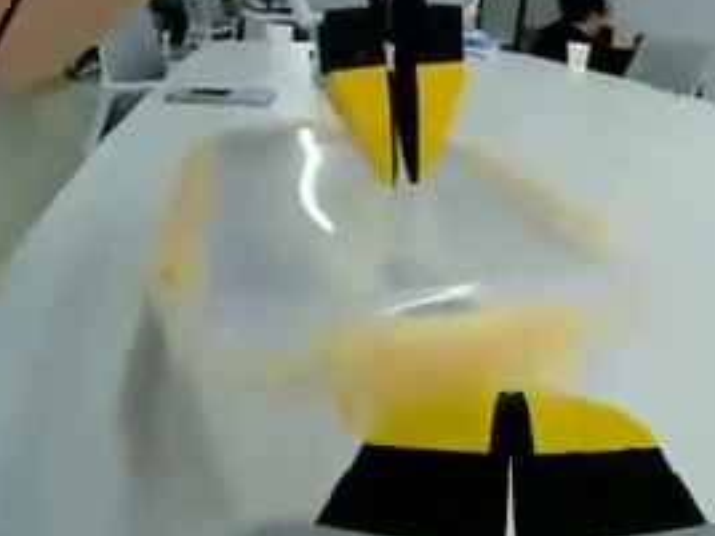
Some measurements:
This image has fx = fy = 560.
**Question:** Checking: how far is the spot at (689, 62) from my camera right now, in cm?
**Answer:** Around 151.5 cm.

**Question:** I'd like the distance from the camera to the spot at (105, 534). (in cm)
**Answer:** Around 15.4 cm.

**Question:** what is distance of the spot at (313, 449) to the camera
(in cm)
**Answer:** Around 19.9 cm.

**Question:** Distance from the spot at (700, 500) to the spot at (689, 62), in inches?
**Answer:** Around 71.7 in.

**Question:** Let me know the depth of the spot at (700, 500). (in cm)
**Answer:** Around 15.9 cm.

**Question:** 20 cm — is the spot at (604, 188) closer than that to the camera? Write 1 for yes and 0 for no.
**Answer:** 0

